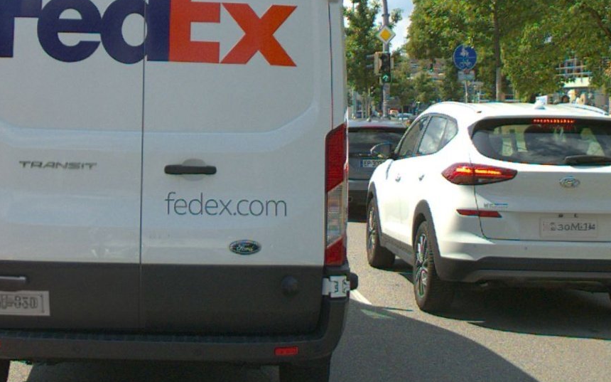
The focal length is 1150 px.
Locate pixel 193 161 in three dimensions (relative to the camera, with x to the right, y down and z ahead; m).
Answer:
(-0.51, -0.13, 5.25)

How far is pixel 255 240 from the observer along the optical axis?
17.1 feet

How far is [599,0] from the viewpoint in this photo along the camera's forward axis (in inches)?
1206

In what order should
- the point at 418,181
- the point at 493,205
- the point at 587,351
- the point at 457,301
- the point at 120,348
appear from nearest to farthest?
the point at 120,348
the point at 587,351
the point at 493,205
the point at 457,301
the point at 418,181

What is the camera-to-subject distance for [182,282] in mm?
5194

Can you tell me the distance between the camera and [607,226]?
8858mm

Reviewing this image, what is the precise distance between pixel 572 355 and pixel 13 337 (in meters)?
4.18

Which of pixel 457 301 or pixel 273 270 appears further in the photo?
pixel 457 301

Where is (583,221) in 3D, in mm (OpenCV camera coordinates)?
(2045, 207, 8821)

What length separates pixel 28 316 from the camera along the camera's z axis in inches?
201

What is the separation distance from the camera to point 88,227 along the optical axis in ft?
16.9

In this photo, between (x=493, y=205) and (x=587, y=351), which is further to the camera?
(x=493, y=205)

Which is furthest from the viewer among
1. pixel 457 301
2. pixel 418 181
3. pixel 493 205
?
pixel 418 181

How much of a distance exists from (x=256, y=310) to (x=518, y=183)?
159 inches

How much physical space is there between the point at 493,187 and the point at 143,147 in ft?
13.7

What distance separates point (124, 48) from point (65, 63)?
284mm

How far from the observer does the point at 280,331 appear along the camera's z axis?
5.24 m

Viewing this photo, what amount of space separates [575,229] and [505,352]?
1356 mm

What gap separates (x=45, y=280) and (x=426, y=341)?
3.72 m

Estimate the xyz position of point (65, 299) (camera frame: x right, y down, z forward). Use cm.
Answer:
(-109, 47, 516)

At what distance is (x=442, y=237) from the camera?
29.5 feet

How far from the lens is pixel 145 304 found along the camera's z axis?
5170 mm
